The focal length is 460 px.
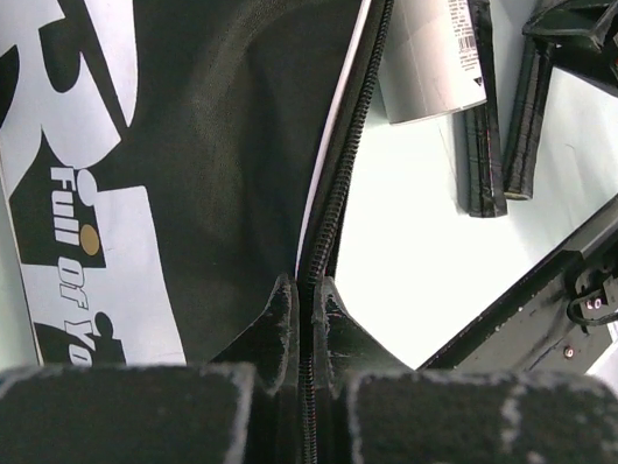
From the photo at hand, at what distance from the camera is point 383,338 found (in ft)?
1.143

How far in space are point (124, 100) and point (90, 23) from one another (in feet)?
0.103

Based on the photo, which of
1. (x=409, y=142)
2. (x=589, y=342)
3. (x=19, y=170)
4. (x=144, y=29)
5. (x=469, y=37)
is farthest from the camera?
(x=589, y=342)

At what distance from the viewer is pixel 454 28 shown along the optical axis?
0.273m

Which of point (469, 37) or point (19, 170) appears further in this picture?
point (469, 37)

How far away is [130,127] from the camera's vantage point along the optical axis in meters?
0.179

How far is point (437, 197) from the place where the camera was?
1.187 ft

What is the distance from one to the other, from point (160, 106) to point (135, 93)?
1.2 centimetres

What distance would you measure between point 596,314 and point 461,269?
0.614 feet

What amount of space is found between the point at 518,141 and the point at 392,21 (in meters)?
0.178

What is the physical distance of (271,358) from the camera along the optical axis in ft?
0.267

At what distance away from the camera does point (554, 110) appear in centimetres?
41.8

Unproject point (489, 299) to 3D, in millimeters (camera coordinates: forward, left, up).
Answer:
(401, -160, -59)

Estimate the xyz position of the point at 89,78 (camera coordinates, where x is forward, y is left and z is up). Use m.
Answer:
(0.180, 0.087, 0.061)

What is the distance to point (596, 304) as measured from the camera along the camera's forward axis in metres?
0.449

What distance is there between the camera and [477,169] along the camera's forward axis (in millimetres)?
362

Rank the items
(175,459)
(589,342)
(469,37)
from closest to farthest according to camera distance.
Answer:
(175,459) → (469,37) → (589,342)

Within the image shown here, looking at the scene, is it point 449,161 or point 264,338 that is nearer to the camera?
point 264,338

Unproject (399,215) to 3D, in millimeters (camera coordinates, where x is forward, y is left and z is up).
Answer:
(345, -68, 13)

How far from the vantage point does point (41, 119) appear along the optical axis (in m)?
0.194

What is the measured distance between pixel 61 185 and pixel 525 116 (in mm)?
354

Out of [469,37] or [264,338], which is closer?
[264,338]

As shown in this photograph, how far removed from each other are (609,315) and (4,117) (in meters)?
0.537
